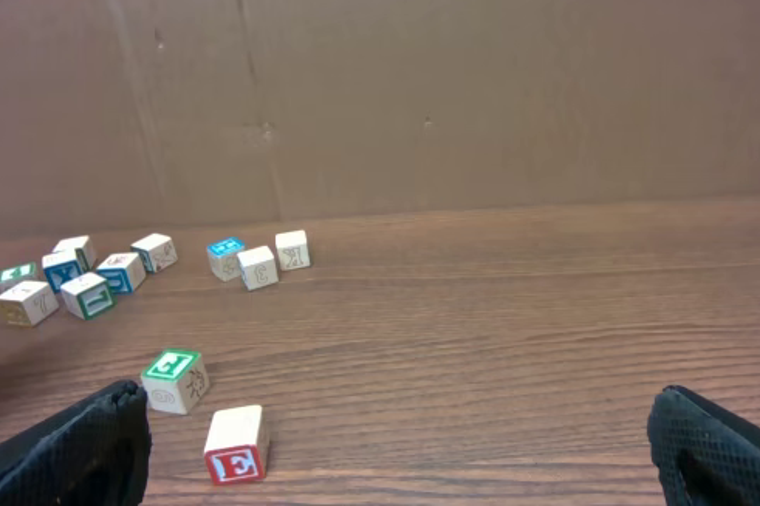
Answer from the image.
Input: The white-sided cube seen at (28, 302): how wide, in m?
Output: Best guess: 0.047 metres.
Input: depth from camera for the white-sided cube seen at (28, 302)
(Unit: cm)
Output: Approximately 45.0 centimetres.
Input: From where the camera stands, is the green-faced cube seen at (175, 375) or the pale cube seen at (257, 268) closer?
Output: Closer: the green-faced cube
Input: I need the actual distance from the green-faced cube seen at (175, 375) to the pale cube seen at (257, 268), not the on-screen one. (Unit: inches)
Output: Straight line: 6.1 inches.
